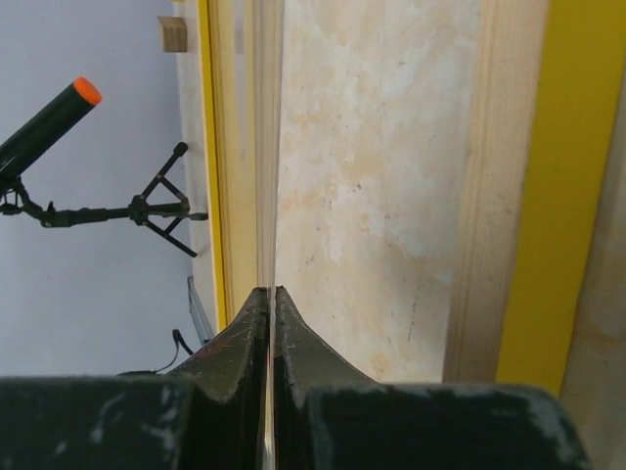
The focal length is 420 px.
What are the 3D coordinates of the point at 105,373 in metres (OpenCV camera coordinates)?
(-0.400, 0.266, 0.780)

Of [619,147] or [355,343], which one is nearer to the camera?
[619,147]

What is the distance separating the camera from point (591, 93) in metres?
0.077

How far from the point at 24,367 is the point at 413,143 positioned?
84.5 centimetres

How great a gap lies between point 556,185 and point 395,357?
0.313 ft

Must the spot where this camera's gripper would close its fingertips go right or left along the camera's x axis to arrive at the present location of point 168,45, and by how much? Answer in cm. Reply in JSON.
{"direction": "left", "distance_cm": 16.6}

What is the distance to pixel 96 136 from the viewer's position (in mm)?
667

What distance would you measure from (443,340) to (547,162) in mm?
70

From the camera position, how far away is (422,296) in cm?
14.0

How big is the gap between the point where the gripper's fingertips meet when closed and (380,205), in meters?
0.052

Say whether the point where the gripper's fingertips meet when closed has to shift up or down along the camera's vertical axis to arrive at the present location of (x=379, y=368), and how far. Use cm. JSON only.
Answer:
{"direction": "down", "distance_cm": 3.2}

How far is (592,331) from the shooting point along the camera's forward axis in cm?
8.9

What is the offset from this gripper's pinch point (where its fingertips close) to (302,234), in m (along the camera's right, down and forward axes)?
(0.009, -0.022, 0.084)

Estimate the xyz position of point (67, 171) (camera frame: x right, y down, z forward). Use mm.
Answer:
(-403, -104, 664)

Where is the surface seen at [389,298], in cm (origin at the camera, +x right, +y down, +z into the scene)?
(2.8, 2.3, 15.8)

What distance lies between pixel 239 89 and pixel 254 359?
0.267 m

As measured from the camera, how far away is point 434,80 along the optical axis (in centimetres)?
12.3

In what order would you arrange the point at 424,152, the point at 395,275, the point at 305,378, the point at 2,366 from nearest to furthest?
the point at 305,378 → the point at 424,152 → the point at 395,275 → the point at 2,366

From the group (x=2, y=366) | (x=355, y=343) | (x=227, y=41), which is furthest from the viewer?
(x=2, y=366)

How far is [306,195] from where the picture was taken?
8.67 inches

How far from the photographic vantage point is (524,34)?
0.249ft

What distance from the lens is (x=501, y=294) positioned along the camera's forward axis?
0.087 m

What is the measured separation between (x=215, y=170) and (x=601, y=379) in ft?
1.077

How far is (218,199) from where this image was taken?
37.8 centimetres

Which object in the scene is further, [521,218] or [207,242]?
[207,242]

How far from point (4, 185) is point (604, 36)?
0.562 meters
